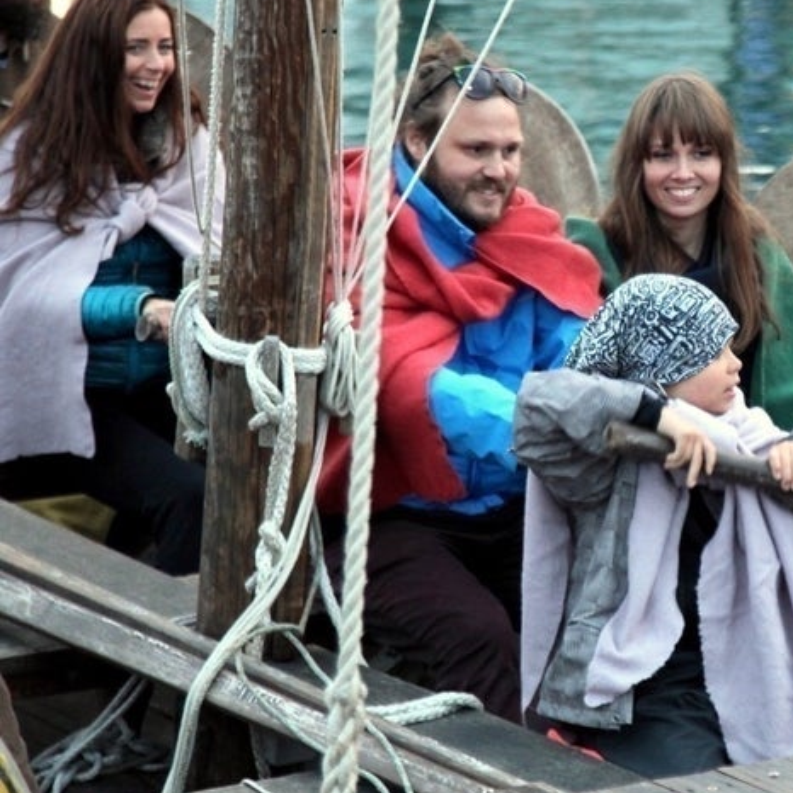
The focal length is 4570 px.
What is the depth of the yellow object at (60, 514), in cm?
921.2
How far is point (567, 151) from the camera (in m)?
11.102
